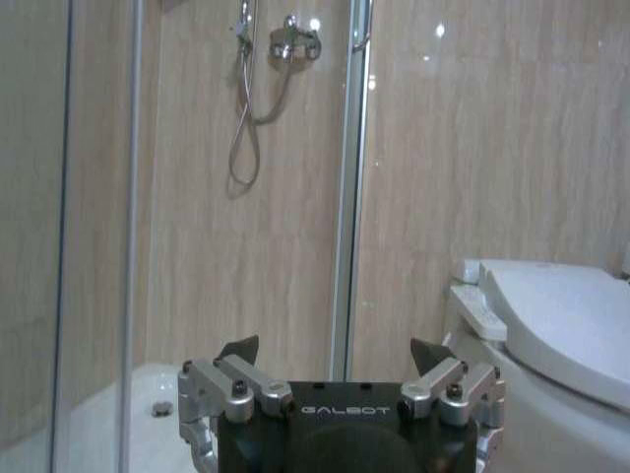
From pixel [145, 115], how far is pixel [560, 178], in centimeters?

165.6

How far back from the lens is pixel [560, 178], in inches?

50.2

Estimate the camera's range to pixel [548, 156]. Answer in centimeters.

128.0

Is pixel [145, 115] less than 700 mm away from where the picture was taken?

No.

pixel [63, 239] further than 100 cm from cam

No.

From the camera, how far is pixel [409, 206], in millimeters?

1291

